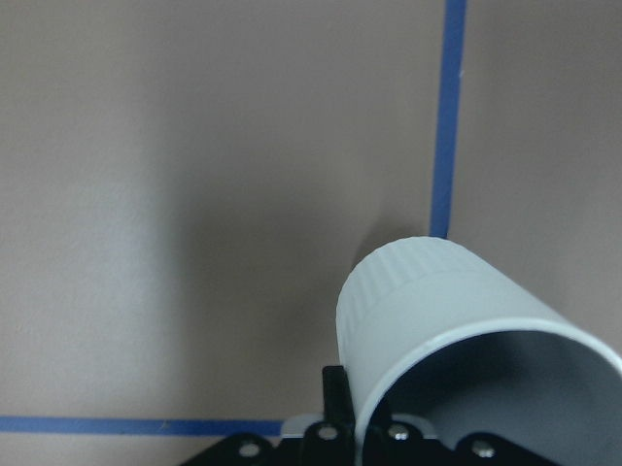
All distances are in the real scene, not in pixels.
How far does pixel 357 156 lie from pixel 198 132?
0.077 metres

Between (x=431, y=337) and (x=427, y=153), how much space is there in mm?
123

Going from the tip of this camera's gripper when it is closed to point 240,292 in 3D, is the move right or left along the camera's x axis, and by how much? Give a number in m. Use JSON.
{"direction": "left", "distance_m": 0.050}

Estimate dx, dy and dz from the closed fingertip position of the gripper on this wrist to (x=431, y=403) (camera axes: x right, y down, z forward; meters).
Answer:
(0.040, 0.018, 0.042)

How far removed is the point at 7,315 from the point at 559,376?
0.833 ft

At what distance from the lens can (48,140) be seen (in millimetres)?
216

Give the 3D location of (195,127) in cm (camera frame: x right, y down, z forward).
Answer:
(-5.6, -5.1, 21.5)

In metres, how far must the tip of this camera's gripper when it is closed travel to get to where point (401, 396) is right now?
0.057

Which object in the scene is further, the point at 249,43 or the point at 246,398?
the point at 246,398

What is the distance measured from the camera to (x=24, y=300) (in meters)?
0.230

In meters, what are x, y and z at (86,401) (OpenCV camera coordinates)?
(-0.121, 0.089, 0.240)

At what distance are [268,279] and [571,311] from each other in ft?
0.519

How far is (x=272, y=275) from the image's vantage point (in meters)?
0.229

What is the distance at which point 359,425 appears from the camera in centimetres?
12.3

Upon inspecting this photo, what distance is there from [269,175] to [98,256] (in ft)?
0.313

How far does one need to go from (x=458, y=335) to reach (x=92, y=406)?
0.209 meters

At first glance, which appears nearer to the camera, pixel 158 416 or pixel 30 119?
pixel 30 119

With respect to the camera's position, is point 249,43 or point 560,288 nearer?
point 249,43

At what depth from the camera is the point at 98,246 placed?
225 mm

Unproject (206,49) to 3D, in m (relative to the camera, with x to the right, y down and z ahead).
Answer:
(-0.050, -0.086, 0.209)

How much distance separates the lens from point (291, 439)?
0.119 m

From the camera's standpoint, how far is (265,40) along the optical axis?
0.685ft

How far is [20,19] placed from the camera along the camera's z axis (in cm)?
20.6

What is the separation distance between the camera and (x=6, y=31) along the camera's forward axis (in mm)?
207

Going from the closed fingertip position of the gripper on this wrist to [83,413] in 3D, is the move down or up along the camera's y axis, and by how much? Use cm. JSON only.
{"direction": "down", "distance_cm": 3.8}
